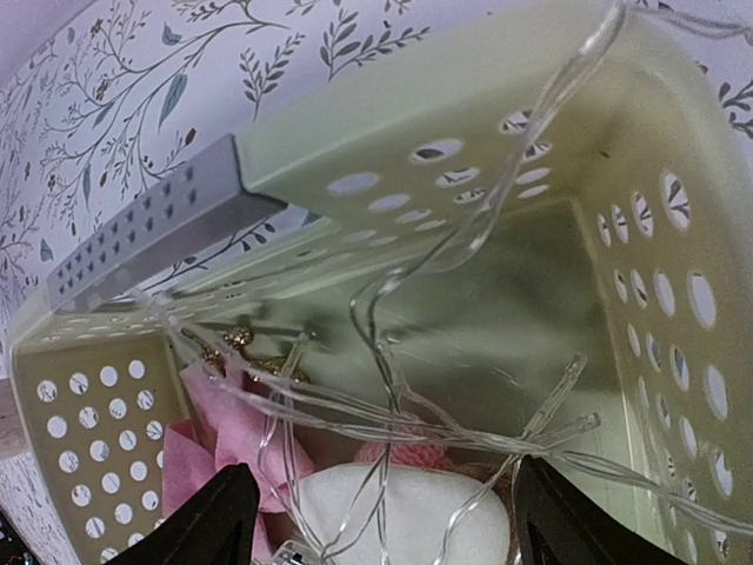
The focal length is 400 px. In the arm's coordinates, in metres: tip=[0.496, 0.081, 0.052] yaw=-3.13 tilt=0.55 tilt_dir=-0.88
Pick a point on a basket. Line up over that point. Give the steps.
Basket: pixel (615, 259)
Going straight down, the gripper lands at: (421, 434)
Error right in the picture ≈ 0.057 m
Error up in the picture ≈ 0.056 m
Picture right, in the arm's axes = (cos(yaw), sin(yaw)) = (cos(-3.13), sin(-3.13)) = (-1.000, -0.012)
Picture up, in the arm's axes = (-sin(yaw), cos(yaw)) = (0.012, -1.000)
Move = error right × picture right + error up × picture up = 0.057 × (-1.000, -0.012) + 0.056 × (0.012, -1.000) = (-0.056, -0.057) m
New position = tip + move = (0.496, 0.081) + (-0.056, -0.057) = (0.440, 0.024) m
Length of the move = √((-0.056)² + (-0.057)²) = 0.080 m
Already lined up (within 0.02 m)? 0.080 ≥ 0.02, so no
